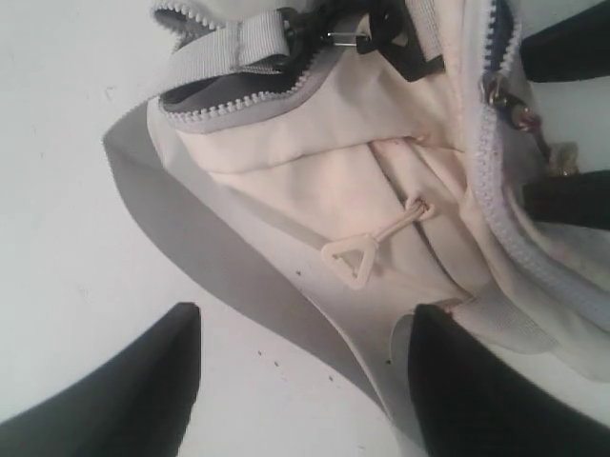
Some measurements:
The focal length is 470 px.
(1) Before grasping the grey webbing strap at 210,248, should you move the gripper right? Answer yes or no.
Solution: no
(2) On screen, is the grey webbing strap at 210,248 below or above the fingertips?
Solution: above
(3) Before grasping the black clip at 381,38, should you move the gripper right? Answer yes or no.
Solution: yes
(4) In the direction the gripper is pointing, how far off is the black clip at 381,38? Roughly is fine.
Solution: ~4 in
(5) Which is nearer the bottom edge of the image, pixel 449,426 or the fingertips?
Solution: pixel 449,426
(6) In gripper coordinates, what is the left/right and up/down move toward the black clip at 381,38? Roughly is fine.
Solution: 1 in right / 3 in up
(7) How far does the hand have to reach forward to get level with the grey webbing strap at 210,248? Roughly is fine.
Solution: ~5 in
